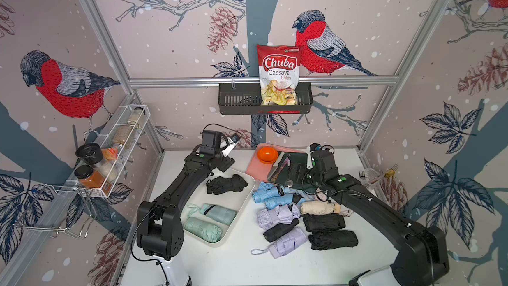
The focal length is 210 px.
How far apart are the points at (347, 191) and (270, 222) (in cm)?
40.7
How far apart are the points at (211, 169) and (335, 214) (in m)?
0.59
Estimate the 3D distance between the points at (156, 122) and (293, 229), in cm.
89.0
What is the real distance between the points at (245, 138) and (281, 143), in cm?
21.7
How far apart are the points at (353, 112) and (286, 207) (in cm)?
64.2
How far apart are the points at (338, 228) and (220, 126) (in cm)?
65.2
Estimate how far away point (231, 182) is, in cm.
100.0
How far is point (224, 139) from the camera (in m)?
0.73
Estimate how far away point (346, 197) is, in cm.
56.8
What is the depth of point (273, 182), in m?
1.05
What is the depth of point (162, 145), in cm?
125.1
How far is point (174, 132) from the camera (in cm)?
120.2
